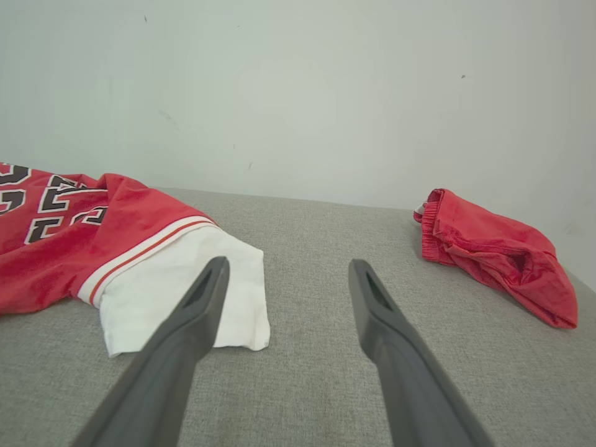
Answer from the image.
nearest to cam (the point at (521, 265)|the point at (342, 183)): The point at (521, 265).
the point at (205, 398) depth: 17cm.
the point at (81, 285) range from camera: 21cm.
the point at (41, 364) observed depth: 18cm.
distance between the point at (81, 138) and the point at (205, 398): 66cm.
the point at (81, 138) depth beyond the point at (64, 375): 45cm.
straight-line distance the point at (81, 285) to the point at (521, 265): 37cm.
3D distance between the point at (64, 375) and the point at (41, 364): 2cm.
